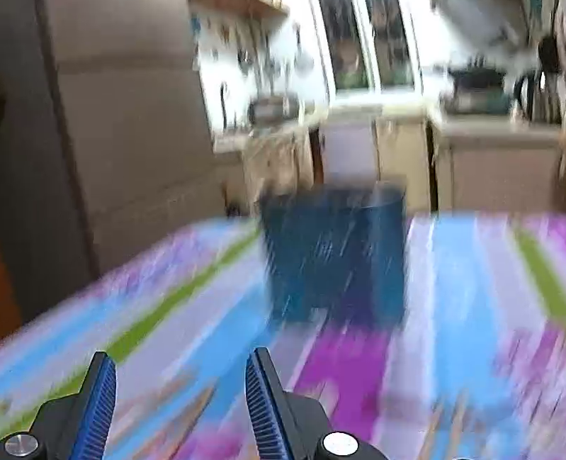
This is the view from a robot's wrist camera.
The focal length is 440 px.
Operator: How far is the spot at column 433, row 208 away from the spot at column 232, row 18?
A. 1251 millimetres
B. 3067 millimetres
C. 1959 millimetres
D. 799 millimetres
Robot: C
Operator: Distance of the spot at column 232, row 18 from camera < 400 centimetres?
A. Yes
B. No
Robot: A
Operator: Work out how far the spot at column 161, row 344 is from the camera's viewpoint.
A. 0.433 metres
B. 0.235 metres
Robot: A
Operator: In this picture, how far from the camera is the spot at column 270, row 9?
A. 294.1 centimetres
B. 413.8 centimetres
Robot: A
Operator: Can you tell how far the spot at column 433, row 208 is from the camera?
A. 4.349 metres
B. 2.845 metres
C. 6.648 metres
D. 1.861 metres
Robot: B
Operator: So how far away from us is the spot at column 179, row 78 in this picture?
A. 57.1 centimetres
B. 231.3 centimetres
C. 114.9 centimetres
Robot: C
